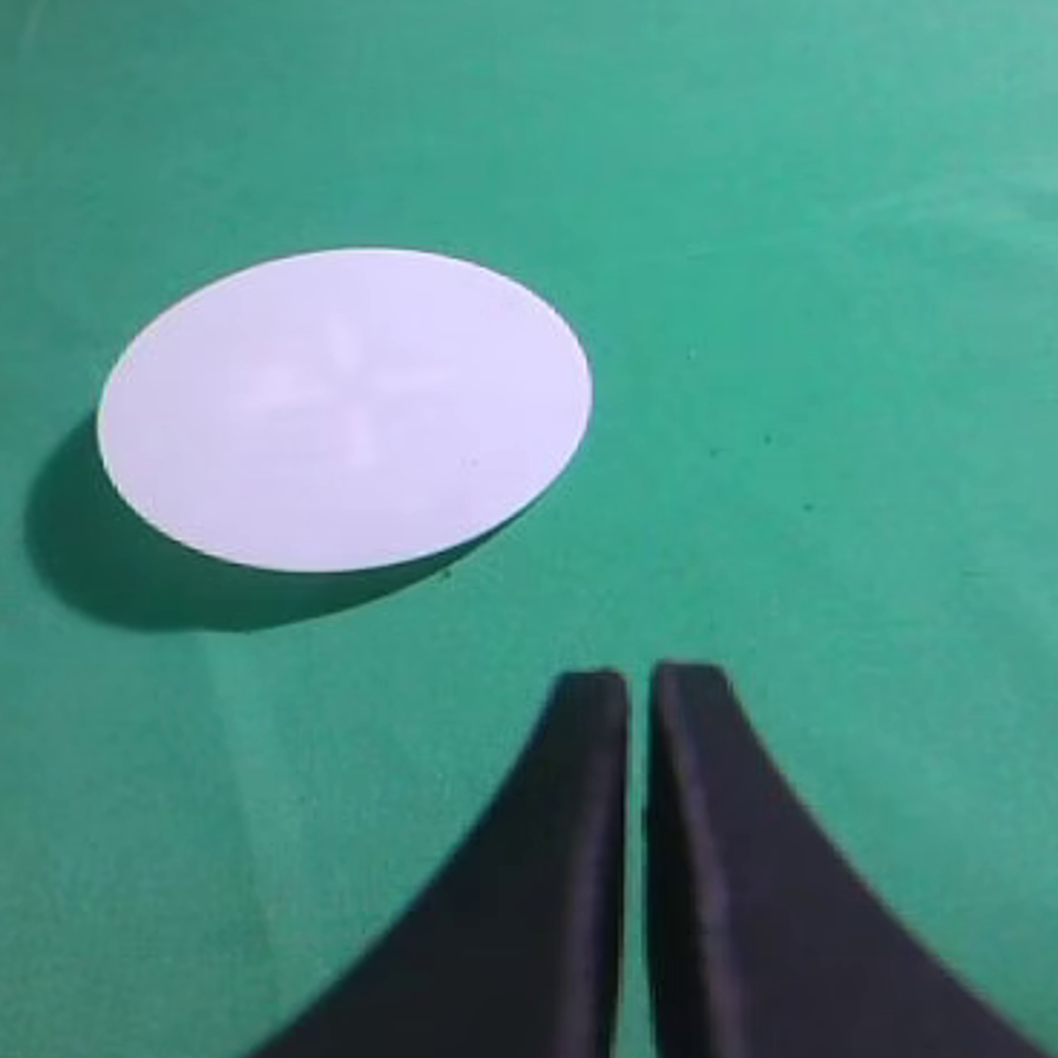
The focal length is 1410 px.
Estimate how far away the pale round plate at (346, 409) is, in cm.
34.5
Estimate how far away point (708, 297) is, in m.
0.380
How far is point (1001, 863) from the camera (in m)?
0.244
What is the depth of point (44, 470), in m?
0.357
